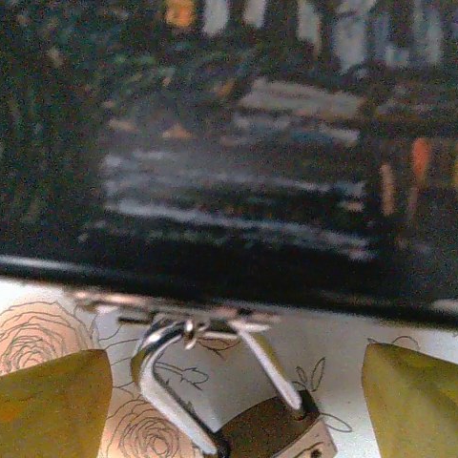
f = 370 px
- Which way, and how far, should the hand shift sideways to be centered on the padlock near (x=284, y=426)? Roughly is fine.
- 11 mm right
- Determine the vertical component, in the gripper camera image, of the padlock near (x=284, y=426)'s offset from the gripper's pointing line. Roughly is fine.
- 8 mm down
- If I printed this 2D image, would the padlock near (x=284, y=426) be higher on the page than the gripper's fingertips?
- no
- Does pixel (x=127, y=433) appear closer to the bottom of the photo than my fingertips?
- yes
